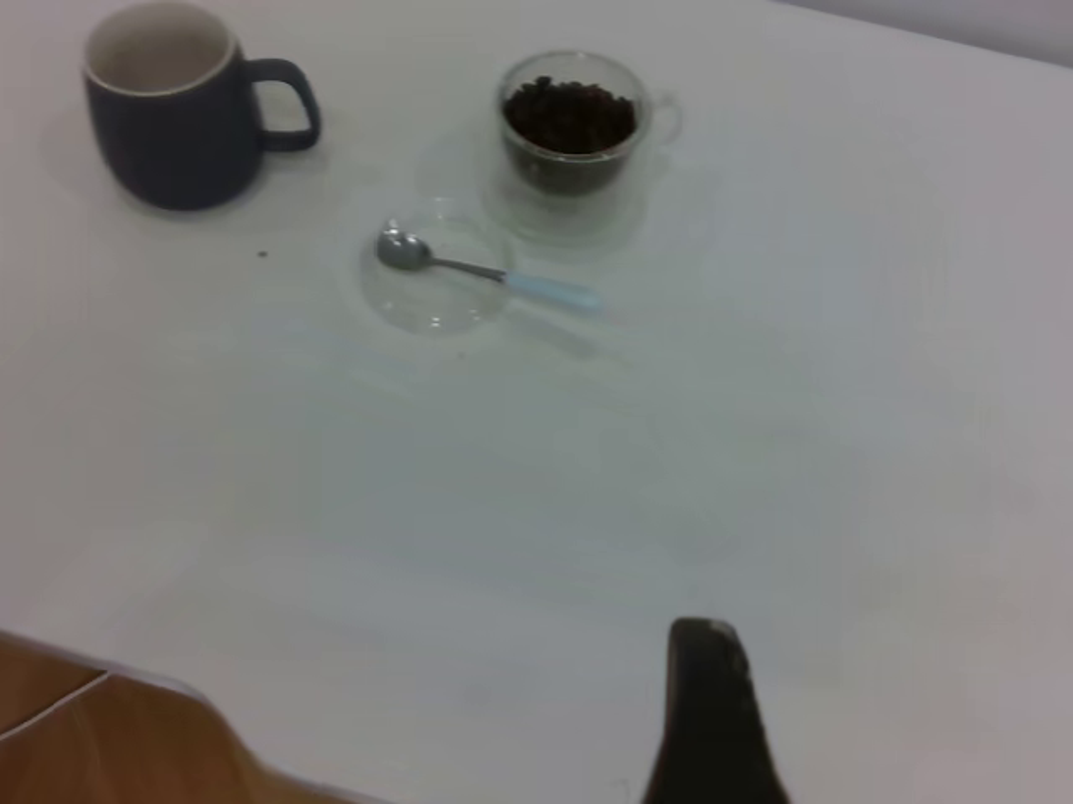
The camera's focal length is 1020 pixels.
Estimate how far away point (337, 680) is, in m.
0.454
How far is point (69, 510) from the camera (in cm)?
48.8
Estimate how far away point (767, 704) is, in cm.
46.1
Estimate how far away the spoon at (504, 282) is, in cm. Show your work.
True size: about 13.1 cm
Endpoints: (378, 241), (596, 312)
Apparent size = sqrt((596 - 378)^2 + (312 - 241)^2) = 229 px
Depth = focal length * true size / apparent size = 1020 * 13.1 / 229 = 58.3 cm
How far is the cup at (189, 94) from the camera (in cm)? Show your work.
True size: about 9.5 cm
Endpoints: (103, 152), (244, 59)
Apparent size = sqrt((244 - 103)^2 + (152 - 59)^2) = 169 px
Depth = focal length * true size / apparent size = 1020 * 9.5 / 169 = 57.3 cm
